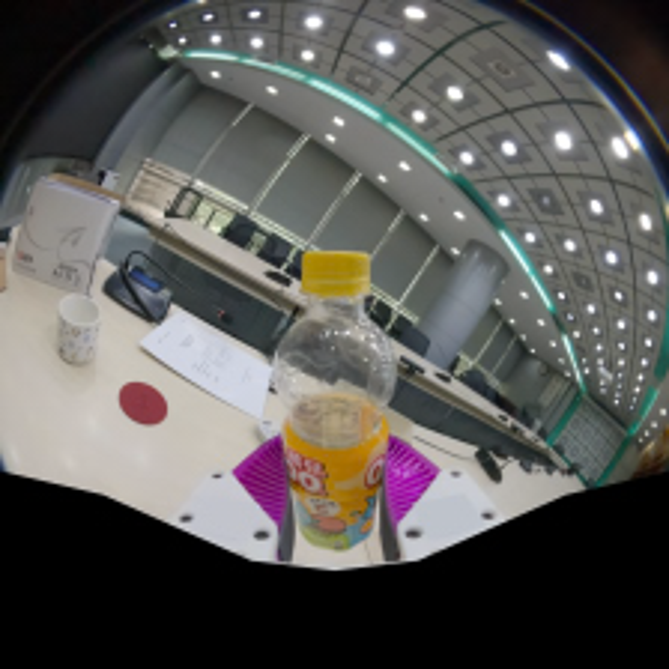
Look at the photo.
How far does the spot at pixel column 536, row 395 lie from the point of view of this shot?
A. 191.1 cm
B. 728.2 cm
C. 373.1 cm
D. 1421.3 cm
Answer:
B
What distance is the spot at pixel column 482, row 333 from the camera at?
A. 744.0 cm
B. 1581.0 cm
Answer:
A
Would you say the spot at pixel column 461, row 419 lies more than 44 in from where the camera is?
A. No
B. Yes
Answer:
B
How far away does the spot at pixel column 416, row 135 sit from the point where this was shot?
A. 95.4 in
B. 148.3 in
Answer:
A
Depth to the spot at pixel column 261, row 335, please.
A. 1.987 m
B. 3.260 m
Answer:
A
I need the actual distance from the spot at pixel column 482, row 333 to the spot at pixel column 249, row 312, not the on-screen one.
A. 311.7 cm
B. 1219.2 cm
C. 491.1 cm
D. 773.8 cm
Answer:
D
